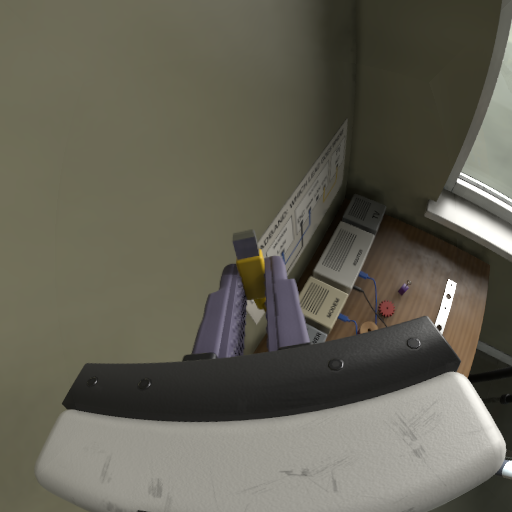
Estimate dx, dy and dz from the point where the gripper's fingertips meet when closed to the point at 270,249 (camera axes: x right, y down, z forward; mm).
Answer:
(28, -24, 346)

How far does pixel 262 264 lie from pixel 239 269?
1.2 centimetres

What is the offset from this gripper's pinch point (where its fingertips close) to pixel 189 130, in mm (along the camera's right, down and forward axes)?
(-62, -128, 61)

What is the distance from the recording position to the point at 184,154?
22.3 centimetres

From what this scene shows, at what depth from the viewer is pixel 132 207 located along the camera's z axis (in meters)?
0.199

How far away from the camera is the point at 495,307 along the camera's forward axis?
0.811 meters

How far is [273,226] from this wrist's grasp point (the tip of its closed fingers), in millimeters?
320

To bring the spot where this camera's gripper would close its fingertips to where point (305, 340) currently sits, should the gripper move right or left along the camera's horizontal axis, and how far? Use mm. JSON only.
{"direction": "right", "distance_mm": 17}

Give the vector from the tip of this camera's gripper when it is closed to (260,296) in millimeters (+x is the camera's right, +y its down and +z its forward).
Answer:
(3, 12, -10)

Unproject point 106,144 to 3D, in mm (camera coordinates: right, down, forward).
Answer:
(-109, -81, 152)

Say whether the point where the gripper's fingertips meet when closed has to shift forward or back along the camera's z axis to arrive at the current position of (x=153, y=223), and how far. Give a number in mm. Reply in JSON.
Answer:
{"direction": "forward", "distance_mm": 75}

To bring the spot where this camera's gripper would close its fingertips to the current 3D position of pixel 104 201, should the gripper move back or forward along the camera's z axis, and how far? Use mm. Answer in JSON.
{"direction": "forward", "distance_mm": 20}

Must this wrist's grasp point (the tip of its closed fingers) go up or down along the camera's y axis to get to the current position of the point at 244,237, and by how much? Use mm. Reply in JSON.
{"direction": "up", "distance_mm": 20}

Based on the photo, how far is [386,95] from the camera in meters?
0.524

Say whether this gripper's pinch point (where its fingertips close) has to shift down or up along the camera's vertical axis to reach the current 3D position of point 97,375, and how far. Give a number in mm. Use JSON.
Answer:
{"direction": "down", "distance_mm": 27}

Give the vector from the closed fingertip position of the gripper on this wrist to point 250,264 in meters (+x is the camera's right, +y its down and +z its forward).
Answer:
(-0.003, -0.007, -0.019)

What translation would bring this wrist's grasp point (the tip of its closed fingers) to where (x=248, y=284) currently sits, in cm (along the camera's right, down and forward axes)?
(-0.4, 0.5, -1.4)

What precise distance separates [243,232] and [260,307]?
0.047m

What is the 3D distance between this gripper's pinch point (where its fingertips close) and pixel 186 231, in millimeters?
148
